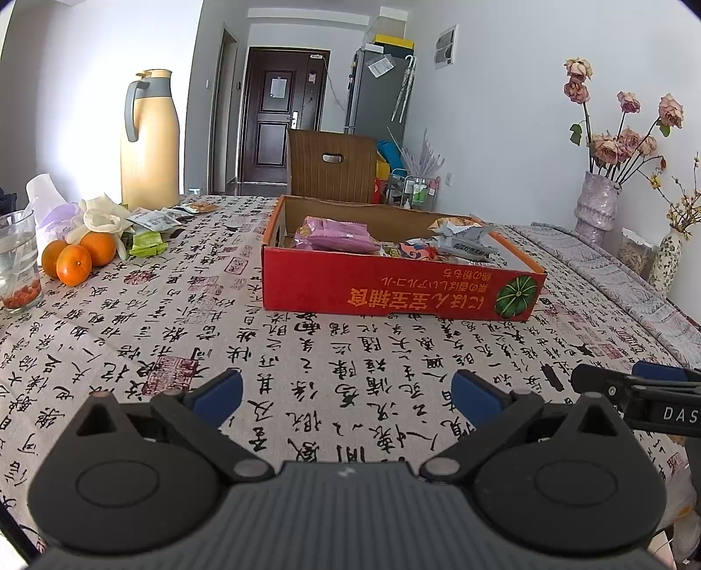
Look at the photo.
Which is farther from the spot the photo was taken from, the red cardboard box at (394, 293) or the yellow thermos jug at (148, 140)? The yellow thermos jug is further away.
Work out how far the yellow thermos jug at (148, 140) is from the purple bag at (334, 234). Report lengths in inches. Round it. Just about 19 in.
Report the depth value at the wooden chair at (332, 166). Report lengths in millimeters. Close to 1274 mm.
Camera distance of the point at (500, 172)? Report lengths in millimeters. Roughly 1446 mm from the viewpoint.
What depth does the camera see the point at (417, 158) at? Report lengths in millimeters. Around 2593 mm.
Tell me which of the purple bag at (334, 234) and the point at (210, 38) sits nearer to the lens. I'd say the purple bag at (334, 234).
